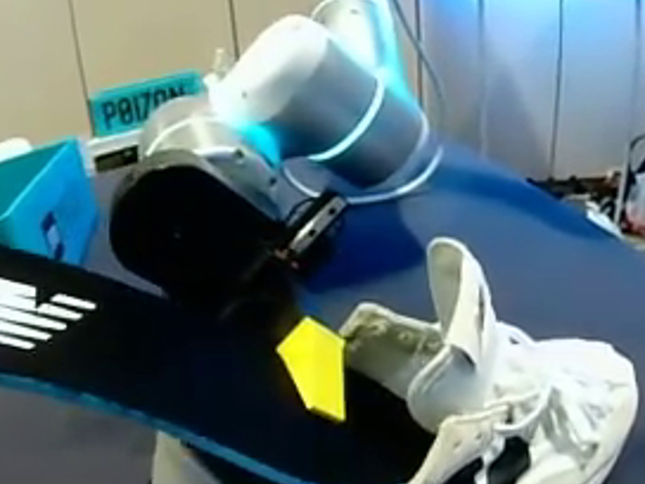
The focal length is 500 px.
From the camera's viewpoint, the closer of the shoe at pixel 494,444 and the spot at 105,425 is the shoe at pixel 494,444.
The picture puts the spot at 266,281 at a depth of 25.3 cm.
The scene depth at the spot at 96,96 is 167.1 cm.
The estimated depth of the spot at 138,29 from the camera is 213.5 cm.
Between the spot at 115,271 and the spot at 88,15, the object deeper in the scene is the spot at 88,15.
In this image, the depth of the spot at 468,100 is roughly 229.2 cm.
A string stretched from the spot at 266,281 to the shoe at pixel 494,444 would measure 13.6 cm.
